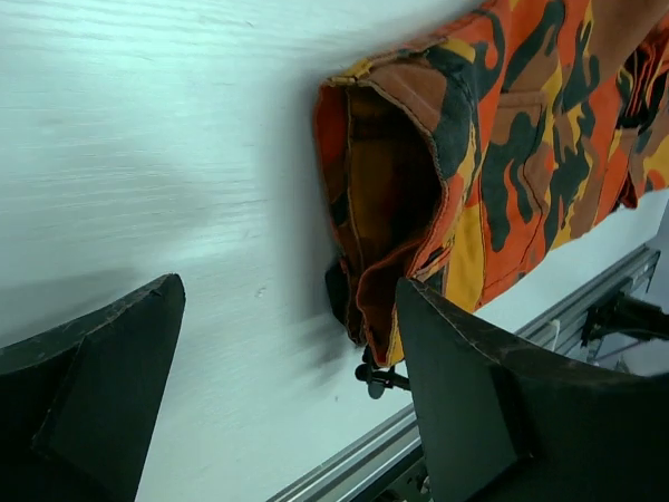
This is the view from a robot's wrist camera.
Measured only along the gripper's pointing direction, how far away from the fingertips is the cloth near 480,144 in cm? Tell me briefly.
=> I'd say 8.3 centimetres.
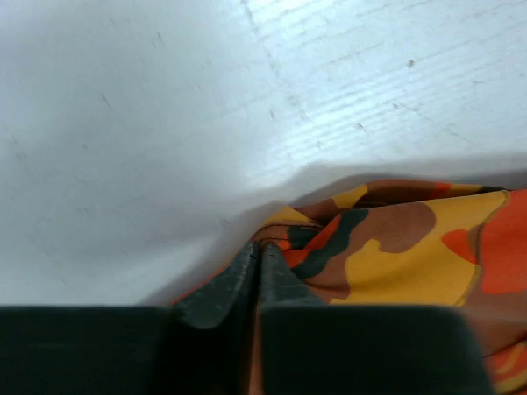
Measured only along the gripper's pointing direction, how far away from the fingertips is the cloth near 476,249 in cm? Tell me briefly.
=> I'd say 2.1 centimetres.
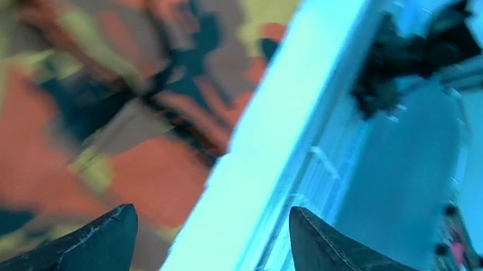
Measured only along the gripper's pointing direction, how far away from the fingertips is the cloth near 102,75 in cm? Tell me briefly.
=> I'd say 12.1 centimetres.
